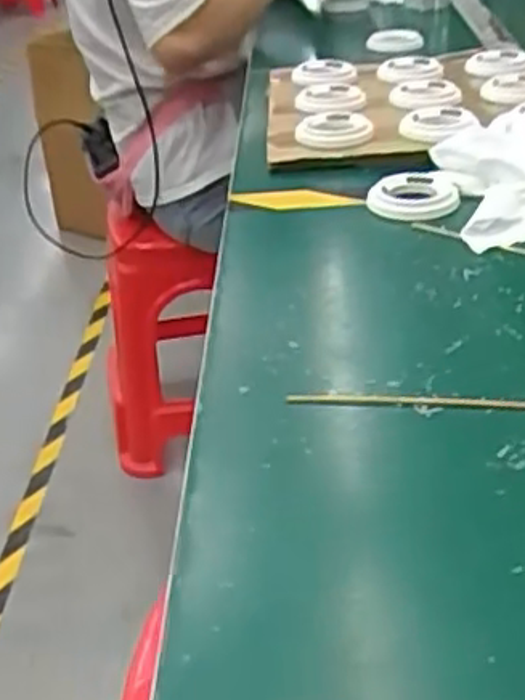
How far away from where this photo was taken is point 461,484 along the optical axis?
45.7 cm

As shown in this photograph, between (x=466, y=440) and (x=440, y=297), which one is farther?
(x=440, y=297)

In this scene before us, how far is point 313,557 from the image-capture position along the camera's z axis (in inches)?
16.43

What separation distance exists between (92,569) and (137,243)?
577 mm

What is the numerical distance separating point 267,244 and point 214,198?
828 mm

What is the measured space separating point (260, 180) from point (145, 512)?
100.2 cm

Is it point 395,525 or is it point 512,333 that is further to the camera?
point 512,333

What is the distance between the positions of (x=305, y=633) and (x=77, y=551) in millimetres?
1349

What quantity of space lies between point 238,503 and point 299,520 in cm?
3.4

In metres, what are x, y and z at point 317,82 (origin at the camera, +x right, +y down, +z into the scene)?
(0.064, -0.310, 1.120)

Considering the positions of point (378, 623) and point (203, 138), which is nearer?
point (378, 623)

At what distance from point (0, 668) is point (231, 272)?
94.6cm

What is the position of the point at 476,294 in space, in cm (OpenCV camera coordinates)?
(14.7, -3.8, 64.6)

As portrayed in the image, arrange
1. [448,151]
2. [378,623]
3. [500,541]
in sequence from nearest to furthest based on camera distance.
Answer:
[378,623] < [500,541] < [448,151]

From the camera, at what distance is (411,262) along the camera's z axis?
70.2 cm

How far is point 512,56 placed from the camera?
1.17 meters

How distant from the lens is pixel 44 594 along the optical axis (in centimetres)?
154.7

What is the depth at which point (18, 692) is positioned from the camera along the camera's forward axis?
1.37 m

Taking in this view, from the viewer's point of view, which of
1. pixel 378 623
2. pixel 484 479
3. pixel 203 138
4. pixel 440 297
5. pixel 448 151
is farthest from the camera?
pixel 203 138

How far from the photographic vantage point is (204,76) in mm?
1526

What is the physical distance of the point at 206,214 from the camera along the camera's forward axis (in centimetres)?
158.6

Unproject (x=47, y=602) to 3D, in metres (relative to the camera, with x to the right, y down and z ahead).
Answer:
(-0.357, 0.419, 1.526)

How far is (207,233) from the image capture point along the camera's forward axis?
5.247 ft
